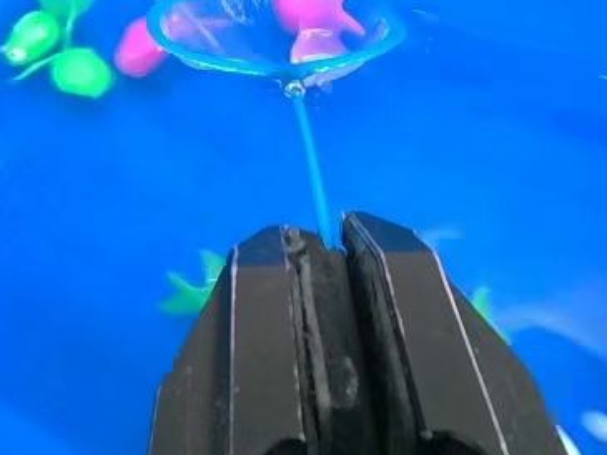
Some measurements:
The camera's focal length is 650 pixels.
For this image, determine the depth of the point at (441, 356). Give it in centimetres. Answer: 6.2 centimetres
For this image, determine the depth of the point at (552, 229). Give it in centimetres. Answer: 18.1 centimetres
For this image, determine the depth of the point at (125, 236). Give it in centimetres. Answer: 19.6 centimetres
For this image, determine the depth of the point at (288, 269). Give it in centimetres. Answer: 7.4 centimetres
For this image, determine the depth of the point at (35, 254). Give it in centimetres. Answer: 20.0 centimetres
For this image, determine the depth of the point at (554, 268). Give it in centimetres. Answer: 17.8 centimetres
